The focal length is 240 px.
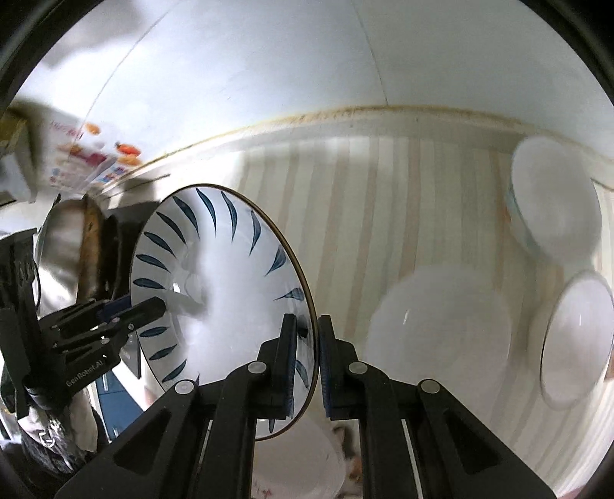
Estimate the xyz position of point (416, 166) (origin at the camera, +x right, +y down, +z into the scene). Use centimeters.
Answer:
(10.6, -9.1, 19.9)

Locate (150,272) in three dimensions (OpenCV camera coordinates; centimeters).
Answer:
(-13.1, 1.0, 16.8)

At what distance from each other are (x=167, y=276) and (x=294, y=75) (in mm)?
199

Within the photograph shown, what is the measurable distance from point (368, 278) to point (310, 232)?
0.075 m

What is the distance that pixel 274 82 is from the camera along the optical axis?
0.169 m

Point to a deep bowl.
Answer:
(553, 196)

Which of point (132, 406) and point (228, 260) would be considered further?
point (132, 406)

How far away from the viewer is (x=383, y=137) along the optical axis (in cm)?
21.2

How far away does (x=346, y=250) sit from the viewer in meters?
0.222

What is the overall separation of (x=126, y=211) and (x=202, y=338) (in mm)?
518

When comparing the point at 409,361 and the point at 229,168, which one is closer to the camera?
the point at 409,361

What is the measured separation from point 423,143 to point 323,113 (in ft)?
0.345

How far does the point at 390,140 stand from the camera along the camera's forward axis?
0.688 ft

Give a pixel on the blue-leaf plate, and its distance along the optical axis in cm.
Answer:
(215,292), 15.2 cm

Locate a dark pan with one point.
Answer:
(96, 246)

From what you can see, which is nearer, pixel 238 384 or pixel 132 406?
pixel 238 384

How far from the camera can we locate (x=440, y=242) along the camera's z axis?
0.185m

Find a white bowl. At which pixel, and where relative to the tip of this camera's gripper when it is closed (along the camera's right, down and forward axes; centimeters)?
[441, 330], offset (11.6, 2.4, 4.6)

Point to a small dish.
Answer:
(576,338)

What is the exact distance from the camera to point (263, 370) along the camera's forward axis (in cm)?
7.2

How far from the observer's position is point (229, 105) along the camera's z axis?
0.208 m

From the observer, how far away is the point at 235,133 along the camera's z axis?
0.260 meters
